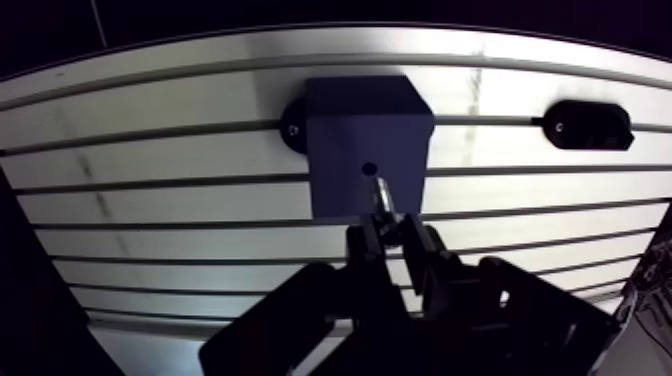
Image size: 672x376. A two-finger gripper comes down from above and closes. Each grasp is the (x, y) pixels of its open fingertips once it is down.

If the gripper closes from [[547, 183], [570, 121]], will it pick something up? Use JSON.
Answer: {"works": false, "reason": "finger_hits_object"}

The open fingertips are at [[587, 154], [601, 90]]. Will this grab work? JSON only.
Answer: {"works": true}

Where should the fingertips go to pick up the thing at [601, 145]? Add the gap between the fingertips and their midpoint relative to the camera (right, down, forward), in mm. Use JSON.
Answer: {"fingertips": [[568, 165], [612, 87]], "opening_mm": 86, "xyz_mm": [243, -58, 281]}

